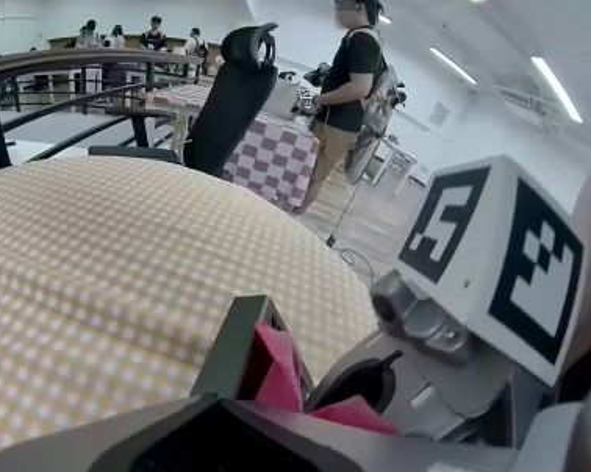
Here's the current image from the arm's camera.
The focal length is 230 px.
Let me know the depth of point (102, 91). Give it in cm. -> Approx. 94.4 cm.
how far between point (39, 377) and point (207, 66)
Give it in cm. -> Approx. 378.9 cm.
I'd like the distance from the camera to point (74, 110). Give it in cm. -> Approx. 258.2 cm.
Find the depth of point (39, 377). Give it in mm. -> Approx. 110 mm.
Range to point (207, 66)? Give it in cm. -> Approx. 283.4 cm.
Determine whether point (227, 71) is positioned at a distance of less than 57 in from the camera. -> Yes.
